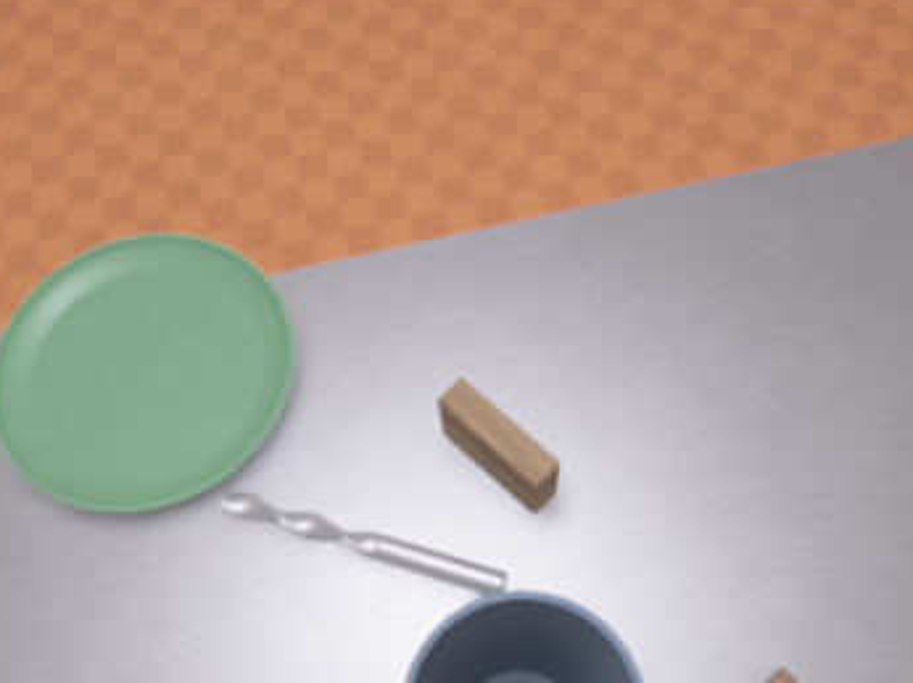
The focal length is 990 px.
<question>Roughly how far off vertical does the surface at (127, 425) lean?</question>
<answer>roughly 90°</answer>
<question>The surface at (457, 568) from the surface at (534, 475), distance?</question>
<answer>roughly 5 centimetres</answer>
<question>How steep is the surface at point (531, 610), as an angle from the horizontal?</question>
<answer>roughly 81°</answer>
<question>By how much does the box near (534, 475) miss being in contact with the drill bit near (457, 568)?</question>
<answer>roughly 3 centimetres</answer>
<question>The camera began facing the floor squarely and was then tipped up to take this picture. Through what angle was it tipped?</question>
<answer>roughly 26°</answer>
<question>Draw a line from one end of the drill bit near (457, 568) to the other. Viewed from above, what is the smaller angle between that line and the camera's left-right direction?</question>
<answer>roughly 18°</answer>
